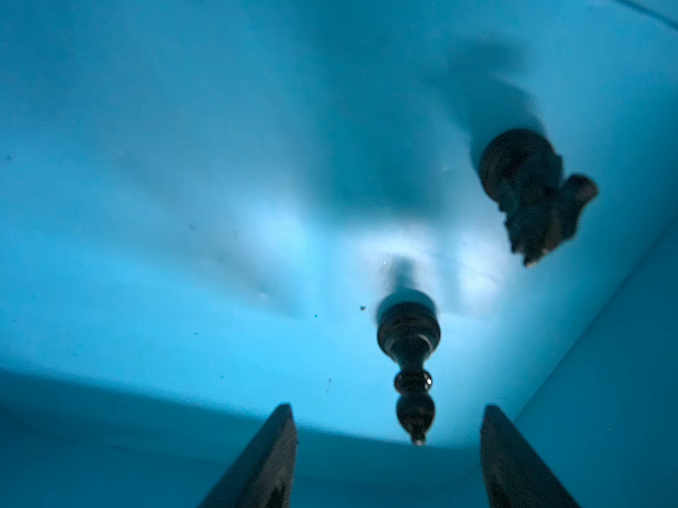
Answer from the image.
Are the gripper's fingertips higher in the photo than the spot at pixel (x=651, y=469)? yes
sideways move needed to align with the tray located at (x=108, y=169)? left: 2.7 inches
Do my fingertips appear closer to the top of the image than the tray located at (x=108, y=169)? no
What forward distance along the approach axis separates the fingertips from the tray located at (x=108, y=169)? ~0.9 inches
